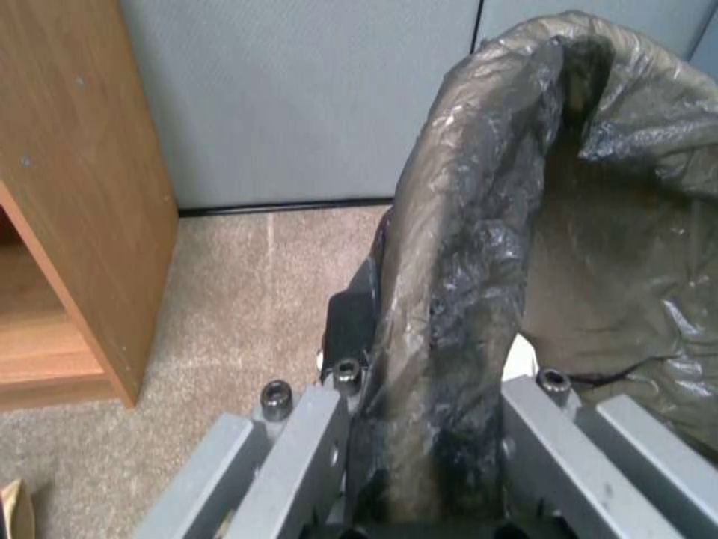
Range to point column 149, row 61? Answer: 575 millimetres
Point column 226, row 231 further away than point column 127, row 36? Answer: yep
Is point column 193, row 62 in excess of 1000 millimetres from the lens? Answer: nope
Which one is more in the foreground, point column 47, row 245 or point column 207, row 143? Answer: point column 47, row 245
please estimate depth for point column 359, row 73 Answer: 627 millimetres
